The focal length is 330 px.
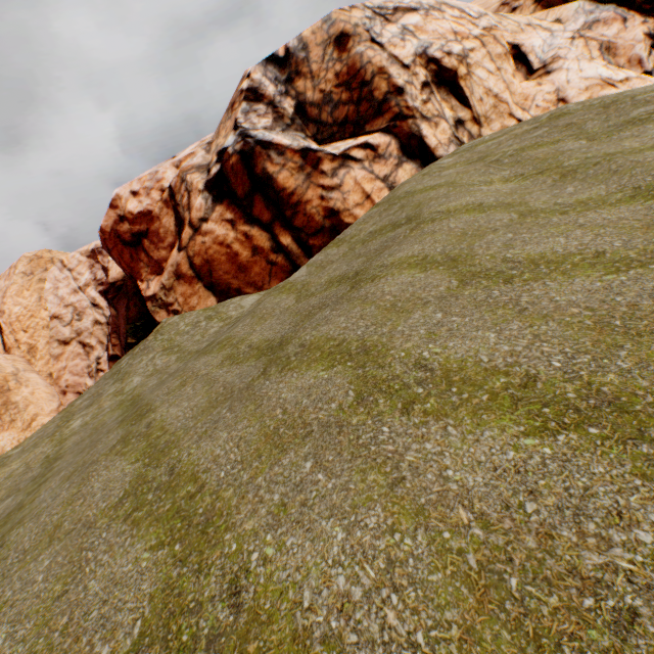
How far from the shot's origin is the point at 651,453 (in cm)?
234

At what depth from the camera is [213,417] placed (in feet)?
20.6

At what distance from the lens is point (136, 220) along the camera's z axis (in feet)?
81.4

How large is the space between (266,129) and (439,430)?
2115cm

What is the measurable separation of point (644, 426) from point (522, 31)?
112 feet

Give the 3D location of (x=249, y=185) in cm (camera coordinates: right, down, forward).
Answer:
(-463, -849, 1962)

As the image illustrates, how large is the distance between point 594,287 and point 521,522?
3.54 meters

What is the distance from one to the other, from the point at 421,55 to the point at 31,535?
25.6 m

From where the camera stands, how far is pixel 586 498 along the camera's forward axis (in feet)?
7.47

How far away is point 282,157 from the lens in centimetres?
1852

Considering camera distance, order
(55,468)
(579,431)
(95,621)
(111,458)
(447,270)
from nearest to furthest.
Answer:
(579,431) → (95,621) → (447,270) → (111,458) → (55,468)

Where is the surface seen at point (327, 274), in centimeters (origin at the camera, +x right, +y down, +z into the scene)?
(2, -185, 1150)

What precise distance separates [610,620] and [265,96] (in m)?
25.6

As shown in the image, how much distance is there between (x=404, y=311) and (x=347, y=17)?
72.5 ft

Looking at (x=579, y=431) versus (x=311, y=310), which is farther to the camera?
(x=311, y=310)

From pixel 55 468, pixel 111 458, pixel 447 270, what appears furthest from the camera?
pixel 55 468

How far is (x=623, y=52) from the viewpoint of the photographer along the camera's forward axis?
23.8m

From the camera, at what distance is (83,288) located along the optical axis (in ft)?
168

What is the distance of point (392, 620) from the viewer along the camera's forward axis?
6.95 feet

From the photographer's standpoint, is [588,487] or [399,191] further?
[399,191]

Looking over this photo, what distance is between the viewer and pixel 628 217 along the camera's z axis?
5.80 meters

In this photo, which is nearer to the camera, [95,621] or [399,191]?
[95,621]

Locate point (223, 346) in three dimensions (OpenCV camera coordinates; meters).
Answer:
(-3.39, 0.65, 10.70)
